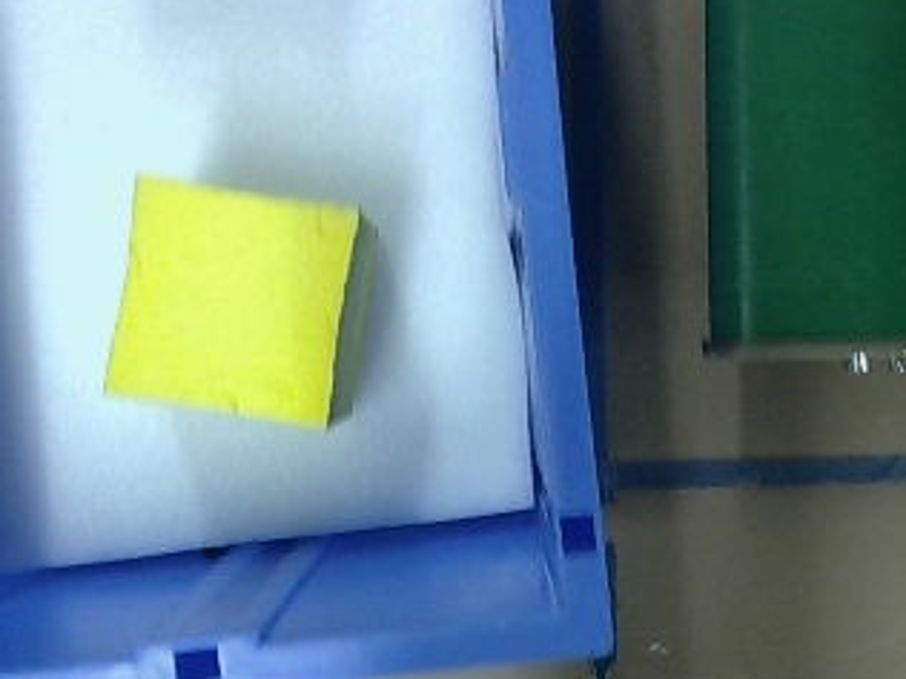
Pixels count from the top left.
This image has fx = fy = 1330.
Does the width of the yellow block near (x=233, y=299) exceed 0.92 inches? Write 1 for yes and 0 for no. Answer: 1
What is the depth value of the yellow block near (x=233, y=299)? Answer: 36.1 centimetres or so.
